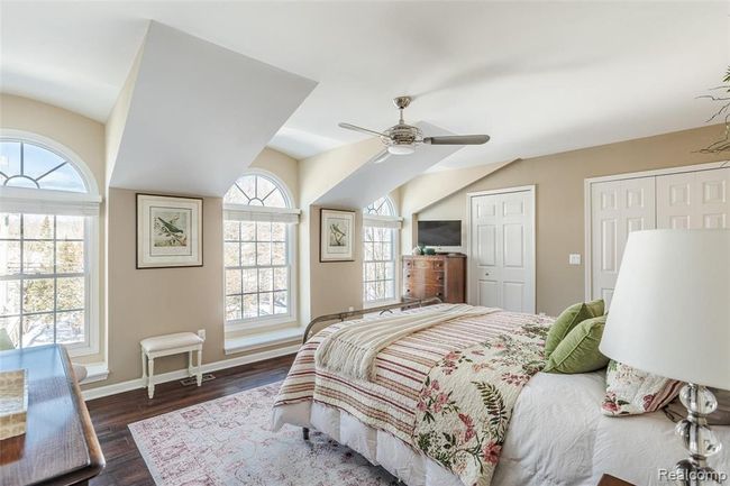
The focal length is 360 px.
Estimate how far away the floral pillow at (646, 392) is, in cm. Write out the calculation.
Edge pixels: (605, 384), (682, 384)
True size ≈ 28.7 cm
Size in the image = 682 - 605 = 77 px
Depth = focal length * true size / size in the image = 360 * 28.7 / 77 = 134.2 cm
